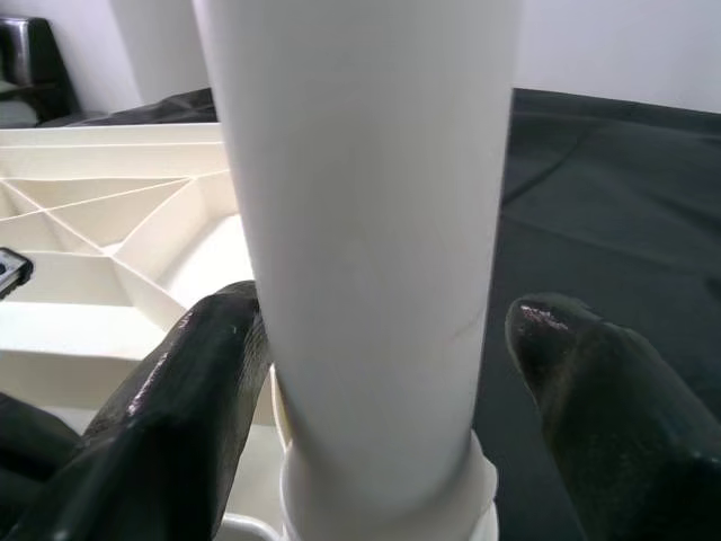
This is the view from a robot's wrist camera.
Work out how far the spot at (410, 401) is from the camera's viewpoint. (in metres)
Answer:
around 0.064 m
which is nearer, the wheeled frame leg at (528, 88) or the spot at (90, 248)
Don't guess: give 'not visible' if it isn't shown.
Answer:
not visible
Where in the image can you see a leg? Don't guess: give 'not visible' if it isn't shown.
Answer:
(372, 203)
